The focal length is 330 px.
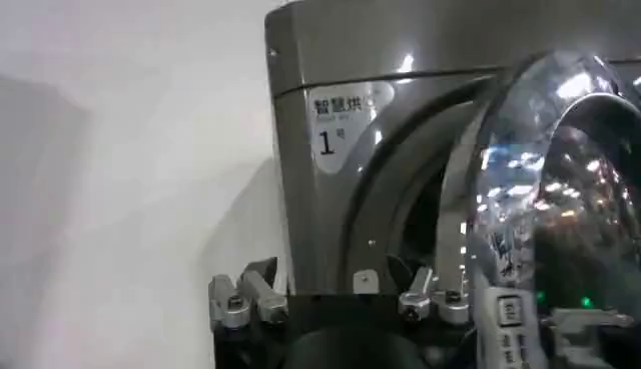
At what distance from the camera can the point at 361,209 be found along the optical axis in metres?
0.450

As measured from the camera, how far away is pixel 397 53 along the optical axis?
480 mm

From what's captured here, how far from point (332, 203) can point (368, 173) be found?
64mm

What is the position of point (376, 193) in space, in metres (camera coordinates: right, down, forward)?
(0.075, 0.006, 0.453)

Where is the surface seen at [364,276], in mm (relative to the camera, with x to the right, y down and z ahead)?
(56, 115, 434)

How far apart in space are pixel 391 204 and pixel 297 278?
0.166 m

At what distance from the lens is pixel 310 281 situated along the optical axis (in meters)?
0.454

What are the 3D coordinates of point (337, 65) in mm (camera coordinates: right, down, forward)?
(22, -177, 475)

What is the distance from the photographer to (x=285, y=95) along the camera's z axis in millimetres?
484

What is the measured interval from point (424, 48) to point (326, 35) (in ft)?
0.478

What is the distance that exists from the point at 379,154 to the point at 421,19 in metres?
0.220

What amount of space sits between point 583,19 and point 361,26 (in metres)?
0.366

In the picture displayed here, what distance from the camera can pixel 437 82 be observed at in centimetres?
47.9

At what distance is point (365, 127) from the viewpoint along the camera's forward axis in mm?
464

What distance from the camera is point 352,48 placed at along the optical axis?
47.8 cm

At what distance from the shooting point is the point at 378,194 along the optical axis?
1.486ft

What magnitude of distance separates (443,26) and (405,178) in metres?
0.243

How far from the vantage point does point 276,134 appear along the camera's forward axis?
0.496 m
